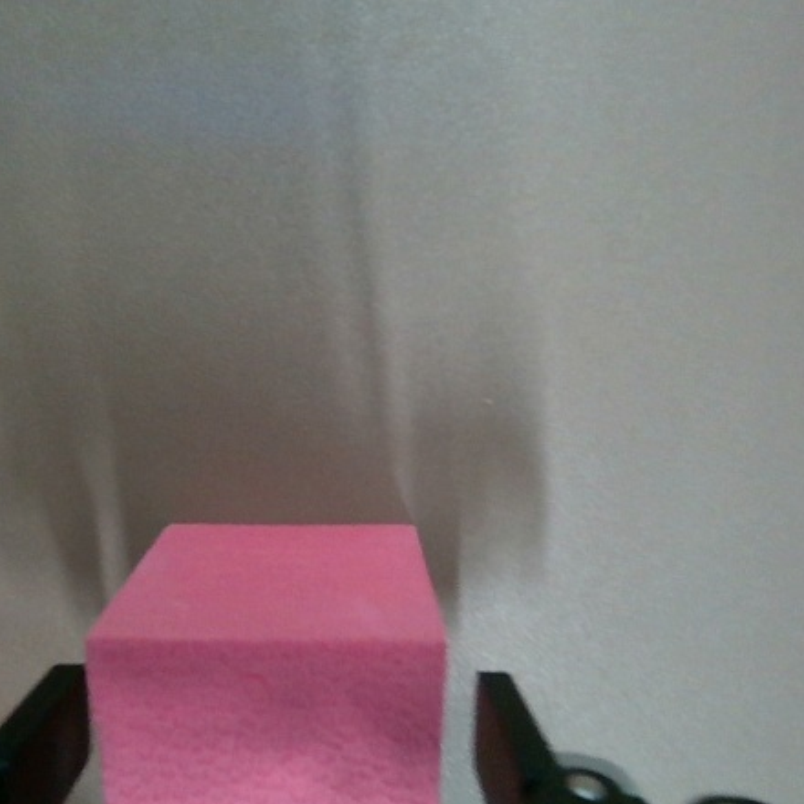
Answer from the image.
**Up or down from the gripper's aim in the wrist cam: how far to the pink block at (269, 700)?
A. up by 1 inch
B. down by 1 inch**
A

